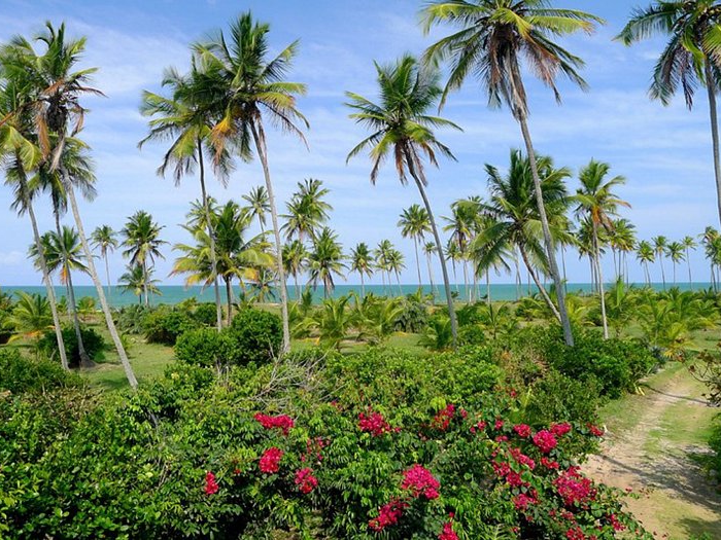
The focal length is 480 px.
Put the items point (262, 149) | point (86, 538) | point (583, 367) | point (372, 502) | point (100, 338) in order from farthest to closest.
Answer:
point (100, 338) → point (262, 149) → point (583, 367) → point (372, 502) → point (86, 538)

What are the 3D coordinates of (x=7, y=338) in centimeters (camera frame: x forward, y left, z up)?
(2465, 1851, -362)

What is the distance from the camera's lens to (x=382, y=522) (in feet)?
15.5

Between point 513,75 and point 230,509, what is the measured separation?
539 inches

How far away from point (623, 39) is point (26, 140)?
57.6ft

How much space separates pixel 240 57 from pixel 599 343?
14.5 meters

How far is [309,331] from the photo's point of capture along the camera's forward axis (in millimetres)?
27392

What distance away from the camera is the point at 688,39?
11.3 metres

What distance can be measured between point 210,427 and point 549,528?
4.01m

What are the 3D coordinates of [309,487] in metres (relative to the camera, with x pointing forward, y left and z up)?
(5.20, 0.56, -2.36)

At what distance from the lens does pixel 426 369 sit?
33.0 feet

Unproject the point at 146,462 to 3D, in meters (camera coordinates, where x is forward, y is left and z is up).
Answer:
(5.18, 2.34, -2.11)

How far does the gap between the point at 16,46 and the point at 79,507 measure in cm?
1521

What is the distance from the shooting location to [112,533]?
4.10 metres

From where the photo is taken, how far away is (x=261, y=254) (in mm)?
22819

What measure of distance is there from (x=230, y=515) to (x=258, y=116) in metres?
13.8

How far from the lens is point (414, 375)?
9521 millimetres

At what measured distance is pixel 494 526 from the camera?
16.3 feet

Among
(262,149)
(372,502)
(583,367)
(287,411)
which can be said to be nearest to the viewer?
(372,502)

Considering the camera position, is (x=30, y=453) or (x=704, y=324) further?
(x=704, y=324)

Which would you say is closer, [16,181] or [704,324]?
[16,181]

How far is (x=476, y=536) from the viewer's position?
4720 mm
